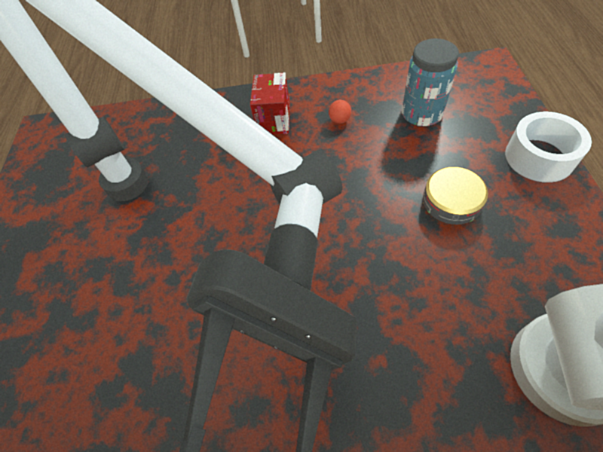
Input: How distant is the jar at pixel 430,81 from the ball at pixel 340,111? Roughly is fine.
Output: 0.15m.
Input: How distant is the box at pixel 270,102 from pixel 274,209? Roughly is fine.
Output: 0.18m.
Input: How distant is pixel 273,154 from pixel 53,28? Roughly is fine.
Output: 2.64m.
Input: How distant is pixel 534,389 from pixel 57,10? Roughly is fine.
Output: 0.61m.
